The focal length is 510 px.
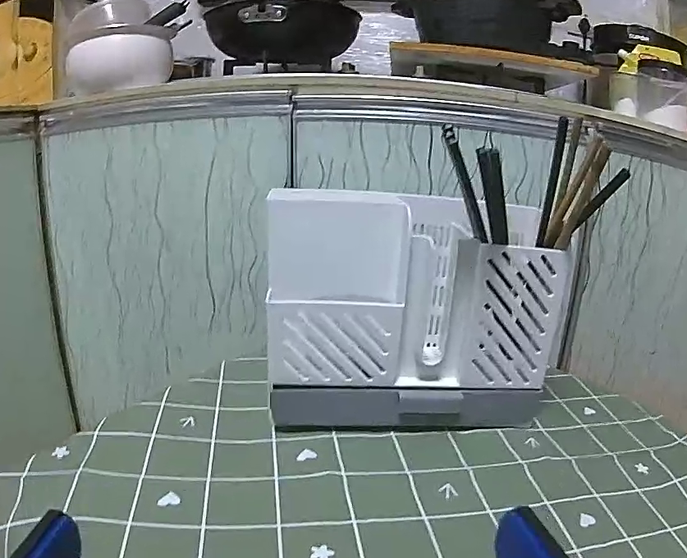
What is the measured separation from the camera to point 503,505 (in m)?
0.32

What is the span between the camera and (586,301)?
0.74m

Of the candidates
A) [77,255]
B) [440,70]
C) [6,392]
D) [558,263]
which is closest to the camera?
[558,263]

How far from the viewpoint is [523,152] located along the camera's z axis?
2.328 feet

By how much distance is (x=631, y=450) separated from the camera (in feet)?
1.29

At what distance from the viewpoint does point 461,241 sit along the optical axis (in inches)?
14.65

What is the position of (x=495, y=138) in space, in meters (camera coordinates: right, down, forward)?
(0.225, -0.214, 0.708)

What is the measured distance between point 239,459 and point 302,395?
71mm

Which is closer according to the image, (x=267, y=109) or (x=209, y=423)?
(x=209, y=423)

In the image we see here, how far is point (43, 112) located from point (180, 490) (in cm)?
74.6

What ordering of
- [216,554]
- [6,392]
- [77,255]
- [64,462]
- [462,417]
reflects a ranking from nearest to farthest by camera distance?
1. [216,554]
2. [64,462]
3. [462,417]
4. [6,392]
5. [77,255]

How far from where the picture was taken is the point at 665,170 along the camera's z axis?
0.67 metres

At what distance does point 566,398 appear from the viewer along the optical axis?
1.593ft

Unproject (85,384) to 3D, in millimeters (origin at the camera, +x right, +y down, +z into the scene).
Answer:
(-508, 195, 888)

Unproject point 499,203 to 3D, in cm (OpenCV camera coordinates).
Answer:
(10.9, -5.6, 34.2)

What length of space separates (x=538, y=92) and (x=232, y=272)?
74.1cm

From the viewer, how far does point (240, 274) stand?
799 mm

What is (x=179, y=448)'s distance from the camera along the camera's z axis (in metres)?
0.36

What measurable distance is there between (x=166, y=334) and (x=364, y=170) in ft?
1.43

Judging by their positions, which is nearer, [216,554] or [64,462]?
[216,554]

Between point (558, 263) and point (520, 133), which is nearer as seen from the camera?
point (558, 263)

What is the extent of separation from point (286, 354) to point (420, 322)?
10.8 centimetres

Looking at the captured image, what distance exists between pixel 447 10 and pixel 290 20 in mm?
304
